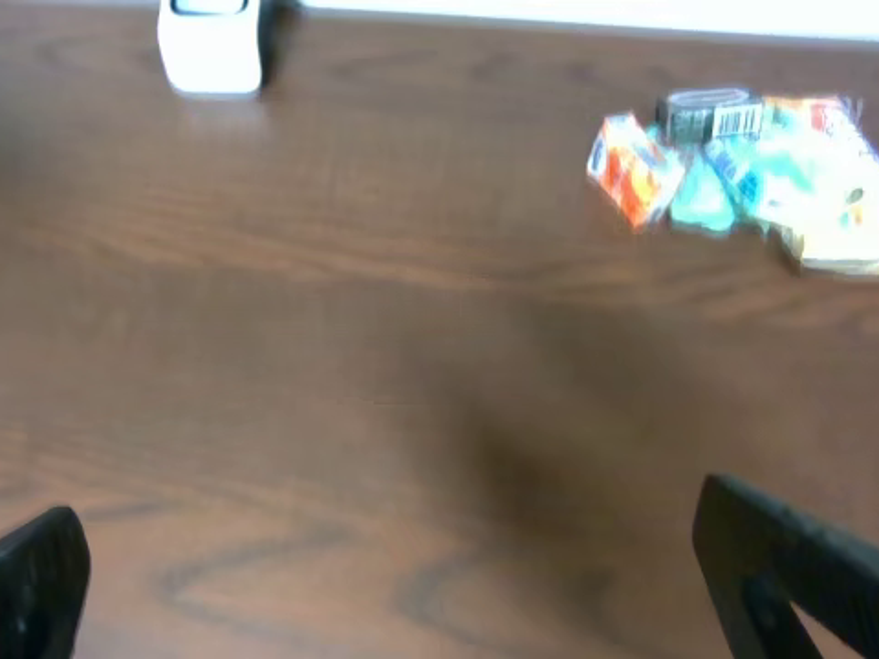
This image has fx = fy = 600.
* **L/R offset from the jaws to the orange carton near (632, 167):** 18.7 centimetres to the right
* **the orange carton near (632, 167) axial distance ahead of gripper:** 37.3 centimetres
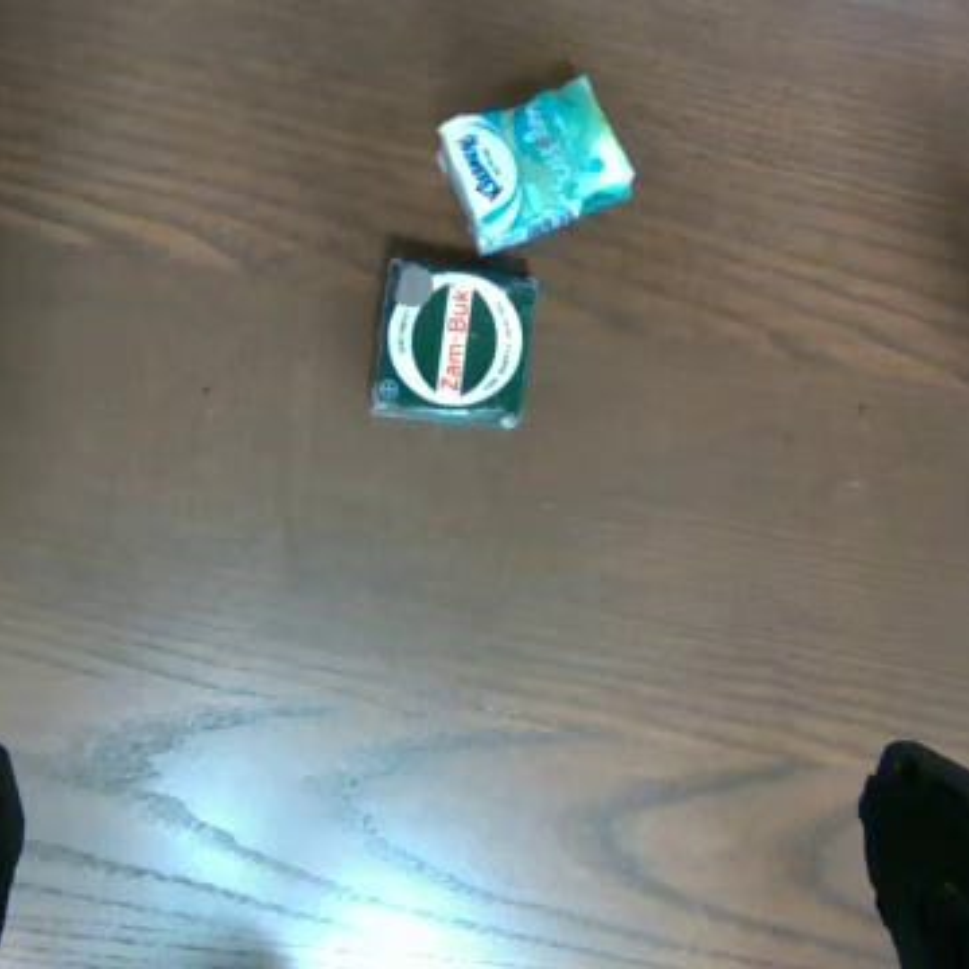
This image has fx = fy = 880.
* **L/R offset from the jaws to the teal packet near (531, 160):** 3.9 centimetres to the right
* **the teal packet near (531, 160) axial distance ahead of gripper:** 31.0 centimetres
